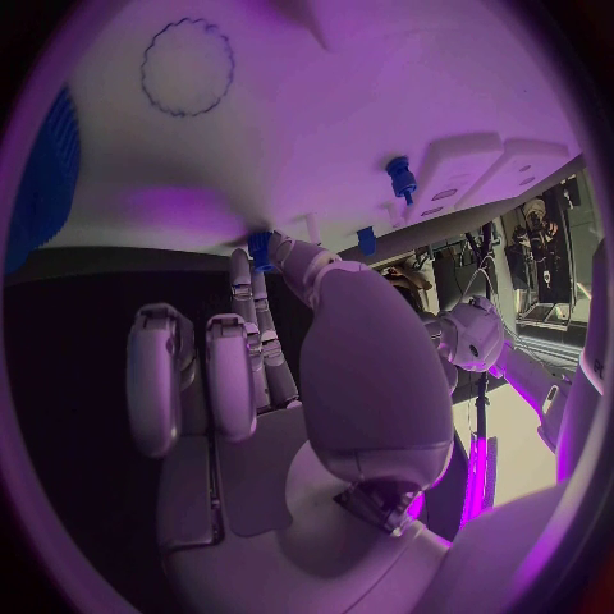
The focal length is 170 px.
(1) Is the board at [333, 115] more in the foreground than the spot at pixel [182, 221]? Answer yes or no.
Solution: yes
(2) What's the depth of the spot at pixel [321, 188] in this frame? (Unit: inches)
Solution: 3.7 in
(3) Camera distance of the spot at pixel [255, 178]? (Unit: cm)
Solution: 7.0 cm
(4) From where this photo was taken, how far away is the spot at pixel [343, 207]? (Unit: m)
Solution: 0.123 m
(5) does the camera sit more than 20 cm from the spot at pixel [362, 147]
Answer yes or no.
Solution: no
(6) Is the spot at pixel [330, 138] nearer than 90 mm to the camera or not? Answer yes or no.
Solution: yes
